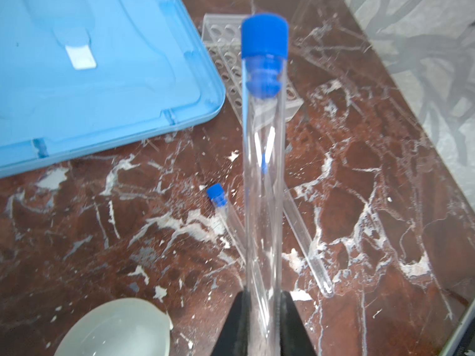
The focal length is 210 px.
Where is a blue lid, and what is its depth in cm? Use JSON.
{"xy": [216, 193], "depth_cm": 21.0}
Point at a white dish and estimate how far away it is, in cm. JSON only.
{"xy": [117, 340], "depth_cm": 14.7}
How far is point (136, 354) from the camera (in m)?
0.148
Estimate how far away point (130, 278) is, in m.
0.173
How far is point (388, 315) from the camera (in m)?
0.253
